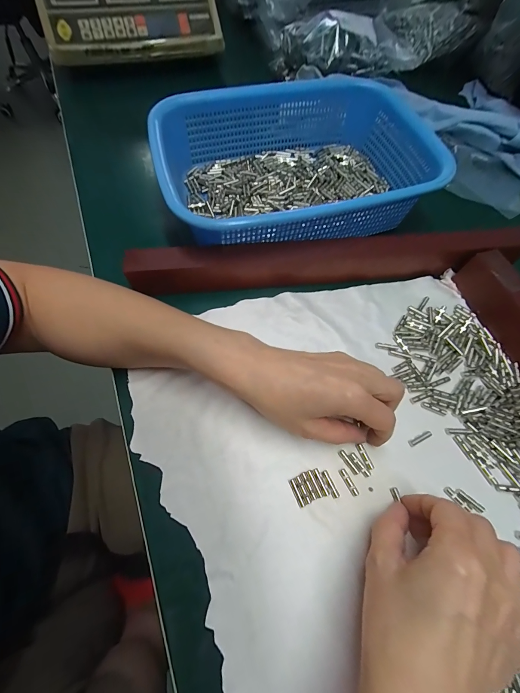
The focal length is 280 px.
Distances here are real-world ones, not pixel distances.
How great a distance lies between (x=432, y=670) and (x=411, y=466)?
0.121 m

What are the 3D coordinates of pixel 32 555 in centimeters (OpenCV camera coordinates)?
(-19.5, 18.0, 24.2)

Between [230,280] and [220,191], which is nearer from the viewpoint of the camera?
[230,280]

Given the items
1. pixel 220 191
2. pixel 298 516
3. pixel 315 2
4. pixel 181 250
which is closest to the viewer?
pixel 298 516

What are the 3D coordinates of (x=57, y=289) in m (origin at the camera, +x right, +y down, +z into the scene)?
(-0.159, -0.045, 0.221)

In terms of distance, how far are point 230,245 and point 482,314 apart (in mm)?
259

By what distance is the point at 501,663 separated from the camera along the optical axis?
5.17 inches

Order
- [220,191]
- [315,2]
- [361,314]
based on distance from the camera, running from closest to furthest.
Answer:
[361,314] → [220,191] → [315,2]

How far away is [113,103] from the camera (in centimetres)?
50.9

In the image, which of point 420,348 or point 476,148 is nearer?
point 420,348

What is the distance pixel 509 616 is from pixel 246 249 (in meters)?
0.294

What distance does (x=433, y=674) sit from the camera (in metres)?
0.124

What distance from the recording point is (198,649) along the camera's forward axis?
0.574 ft

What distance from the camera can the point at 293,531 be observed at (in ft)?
0.663

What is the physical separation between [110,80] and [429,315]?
1.965ft

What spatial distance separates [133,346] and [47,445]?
0.803 feet

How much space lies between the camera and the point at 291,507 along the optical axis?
209 millimetres

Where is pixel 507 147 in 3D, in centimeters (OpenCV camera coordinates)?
(32.5, -26.2, 37.0)

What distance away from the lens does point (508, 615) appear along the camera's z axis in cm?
13.5

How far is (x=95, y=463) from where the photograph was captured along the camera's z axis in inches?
14.78

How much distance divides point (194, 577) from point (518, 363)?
1.056 feet

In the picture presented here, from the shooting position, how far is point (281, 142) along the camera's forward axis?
0.377 metres

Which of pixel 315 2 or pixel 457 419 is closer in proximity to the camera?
pixel 457 419
